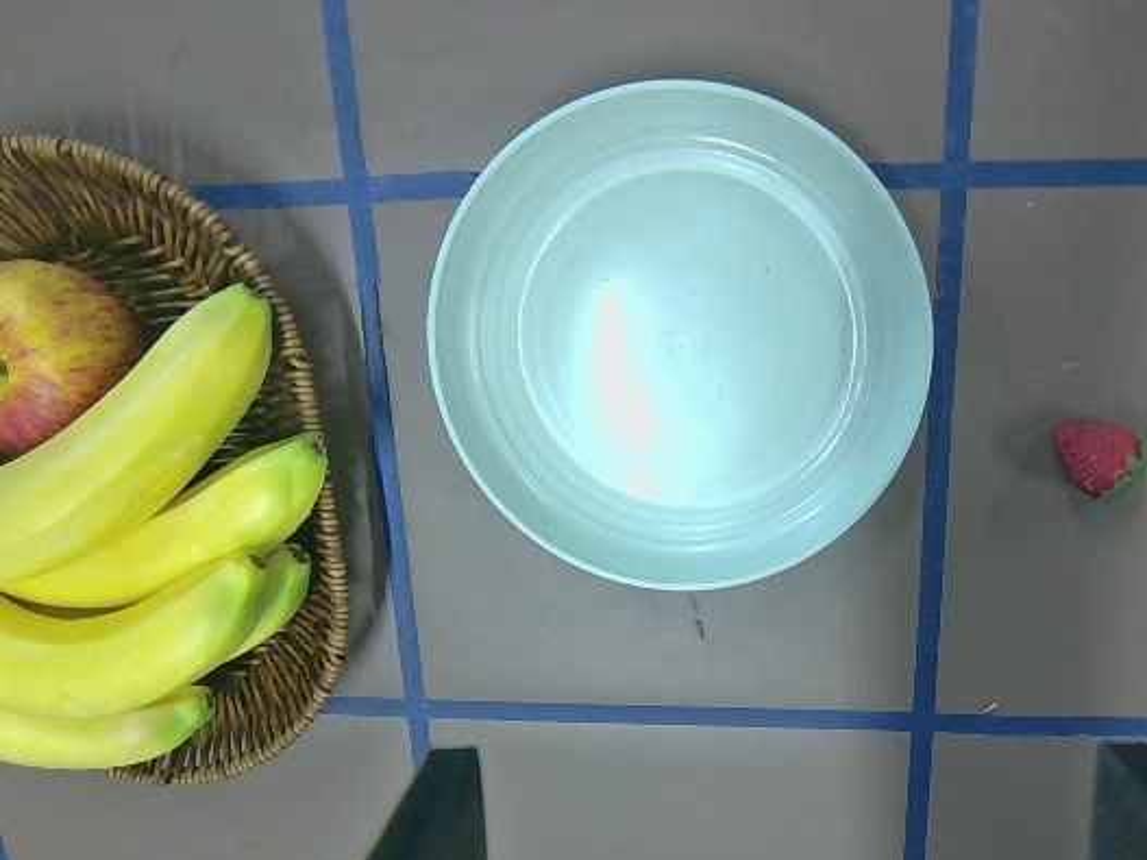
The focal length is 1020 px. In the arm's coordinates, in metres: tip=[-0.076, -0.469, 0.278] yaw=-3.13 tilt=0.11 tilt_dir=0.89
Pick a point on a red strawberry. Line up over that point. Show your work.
Red strawberry: at (1100, 451)
Spot straight below the gripper: (803, 422)
Error right in the image ≈ 0.115 m
Error up in the image ≈ -0.007 m
Image right, in the arm's axes = (cos(yaw), sin(yaw)) = (cos(-3.13), sin(-3.13)) = (-1.000, -0.012)
Image up, in the arm's axes = (-sin(yaw), cos(yaw)) = (0.012, -1.000)
Move = error right × image right + error up × image up = 0.115 × (-1.000, -0.012) + (-0.007) × (0.012, -1.000) = (-0.115, 0.006) m
New position = tip + move = (-0.076, -0.469) + (-0.115, 0.006) = (-0.191, -0.463) m
Distance to move = √((-0.115)² + 0.006²) = 0.115 m
Lined up before moving (within 0.02 m)? 0.115 ≥ 0.02, so no
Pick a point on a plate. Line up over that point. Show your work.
Plate: at (680, 321)
Spot straight below the gripper: (803, 422)
Error right in the image ≈ -0.051 m
Error up in the image ≈ 0.042 m
Image right, in the arm's axes = (cos(yaw), sin(yaw)) = (cos(-3.13), sin(-3.13)) = (-1.000, -0.012)
Image up, in the arm's axes = (-sin(yaw), cos(yaw)) = (0.012, -1.000)
Move = error right × image right + error up × image up = -0.051 × (-1.000, -0.012) + 0.042 × (0.012, -1.000) = (0.052, -0.041) m
New position = tip + move = (-0.076, -0.469) + (0.052, -0.041) = (-0.024, -0.510) m
Distance to move = √(0.052² + (-0.041)²) = 0.066 m
Lined up before moving (within 0.02 m)? 0.066 ≥ 0.02, so no
